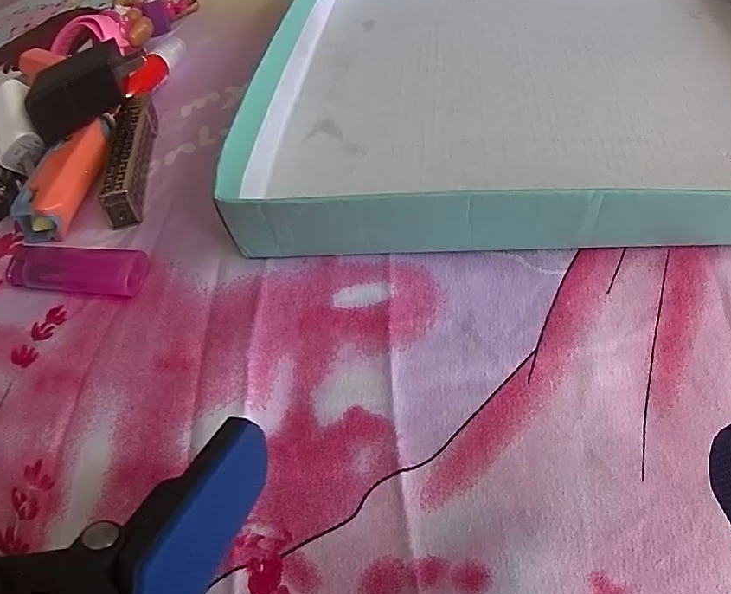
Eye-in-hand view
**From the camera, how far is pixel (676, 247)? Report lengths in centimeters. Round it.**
~17 cm

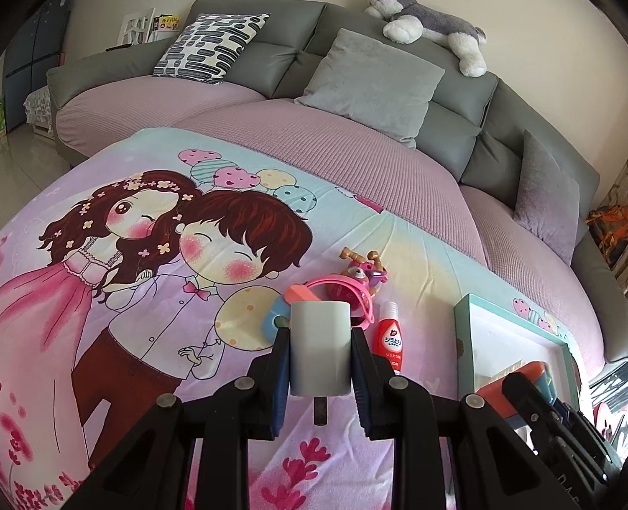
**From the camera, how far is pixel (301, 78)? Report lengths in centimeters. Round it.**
~81 cm

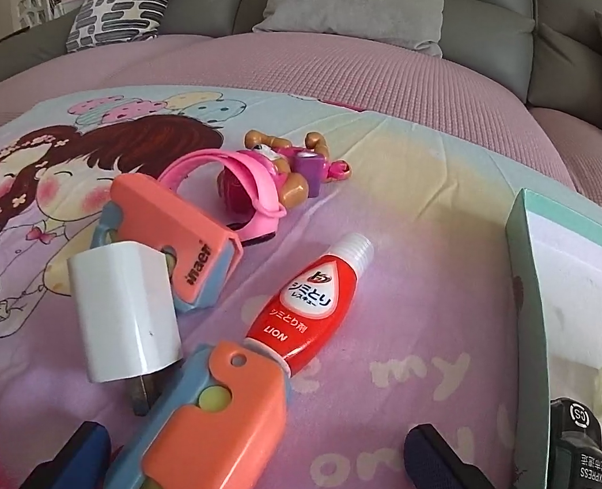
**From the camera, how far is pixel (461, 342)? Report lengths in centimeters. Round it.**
~14 cm

